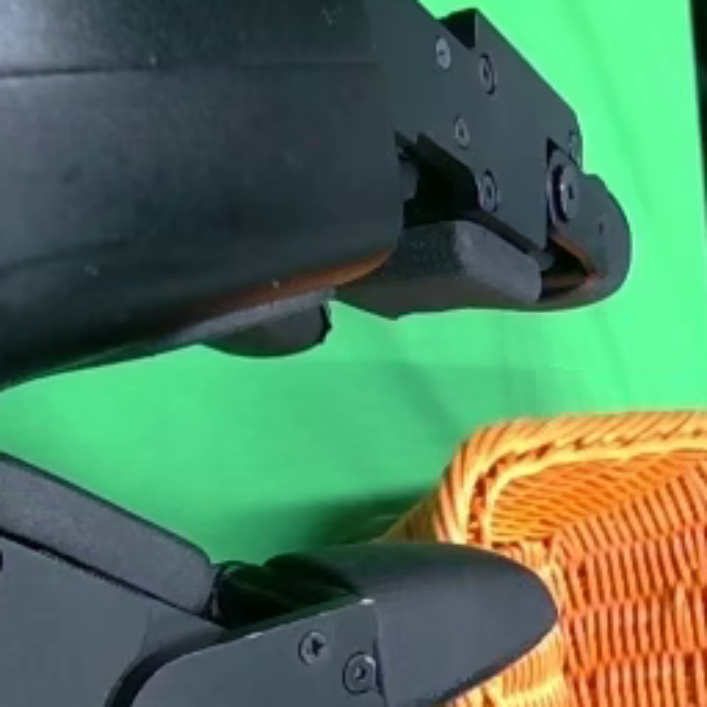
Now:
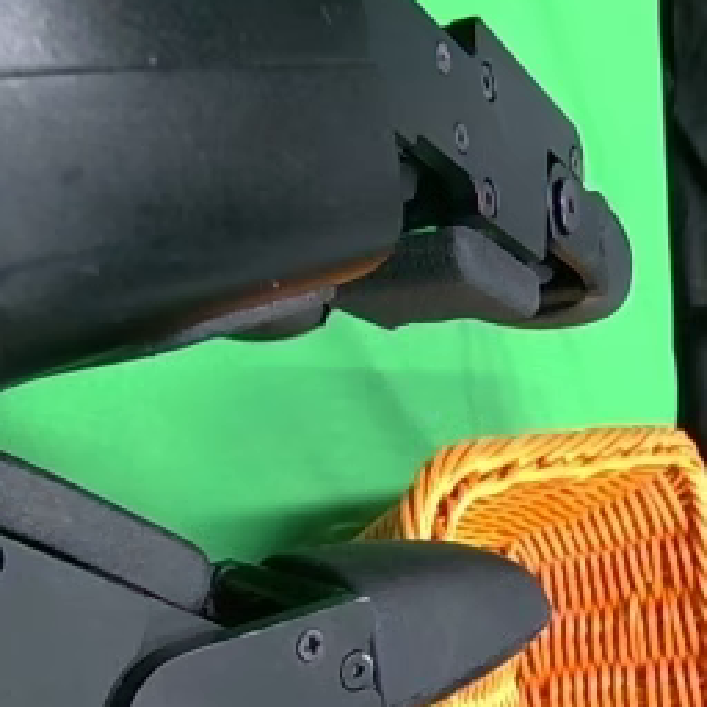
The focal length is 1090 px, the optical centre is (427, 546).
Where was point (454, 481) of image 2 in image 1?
[490, 461]
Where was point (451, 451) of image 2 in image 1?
[487, 432]
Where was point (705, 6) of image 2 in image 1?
out of view
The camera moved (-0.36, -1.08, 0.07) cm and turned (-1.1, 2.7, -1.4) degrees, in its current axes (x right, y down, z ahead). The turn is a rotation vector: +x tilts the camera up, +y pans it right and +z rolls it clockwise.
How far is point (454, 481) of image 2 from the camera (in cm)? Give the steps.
Match in image 1: (490, 461)
Lens distortion: small
With the camera's turn undone = (490, 461) rotated by (1.1, -2.7, 1.4) degrees = (441, 441)
Shift in y = 441 − 481 = -40 px
Pixels from centre = 441 − 546 = -105 px
Depth = (focal length × move down − pixels from centre × move ahead) ÷ shift = (1090 × (-1.08) − (-105) × 0.07) ÷ (-40) = (-1177.2 − (-7.35)) ÷ (-40) = -1169.85 ÷ (-40) = 29.2 cm
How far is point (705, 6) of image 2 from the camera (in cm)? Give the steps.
Match in image 1: out of view, so can't triangulate
Depth by eye ≈ 88.6 cm
